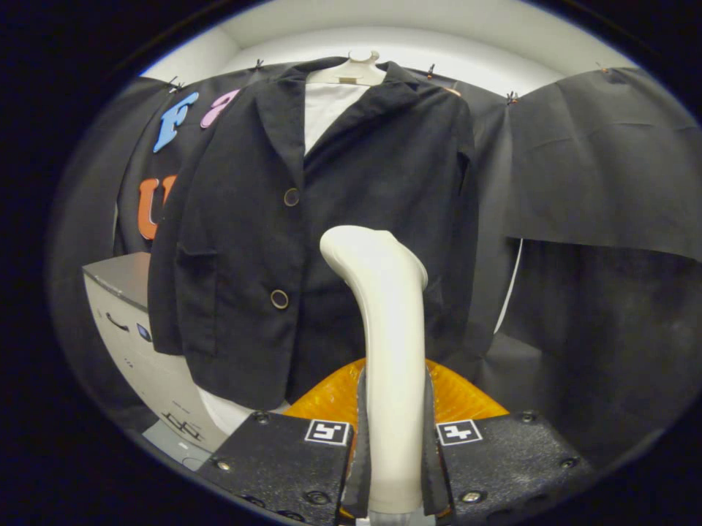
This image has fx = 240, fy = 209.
For the surface at 499,194 and the surface at 219,253, whose distance to the camera is larger? the surface at 499,194
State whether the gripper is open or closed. Closed around a white object
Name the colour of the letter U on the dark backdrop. Orange
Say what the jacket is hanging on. A white hanger
Would the surface at 322,387 be more than 200 millimeters from the camera in this shot? no
What's the 3D distance the dark jacket located at 334,219 to the surface at 552,192? 656 millimeters
